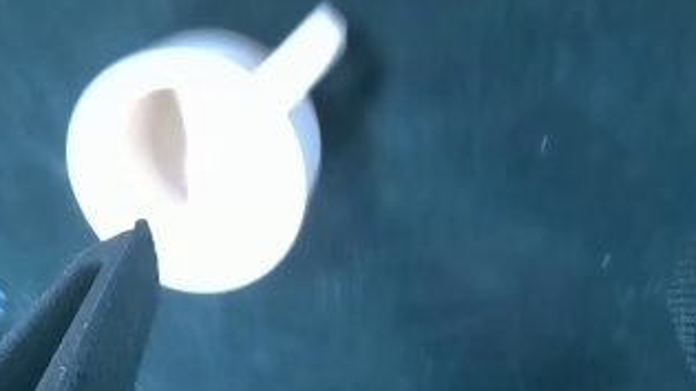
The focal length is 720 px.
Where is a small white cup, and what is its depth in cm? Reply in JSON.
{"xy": [195, 157], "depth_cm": 19.7}
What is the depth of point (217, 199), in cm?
19.2
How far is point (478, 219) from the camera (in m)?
0.205
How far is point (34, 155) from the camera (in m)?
0.202
